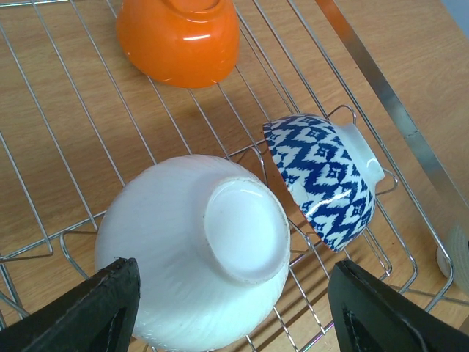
Out of the orange bowl seen at [181, 42] and the plain white bowl seen at [204, 229], which is farther from where the gripper's fingertips are?
orange bowl

From the camera's view, does the orange bowl seen at [181, 42] sit to the right or to the left of the blue-white zigzag bowl seen at [330, 168]?
left

For the blue-white zigzag bowl seen at [330, 168] to reach the orange bowl seen at [181, 42], which vertical direction in the image does it need to move?
up

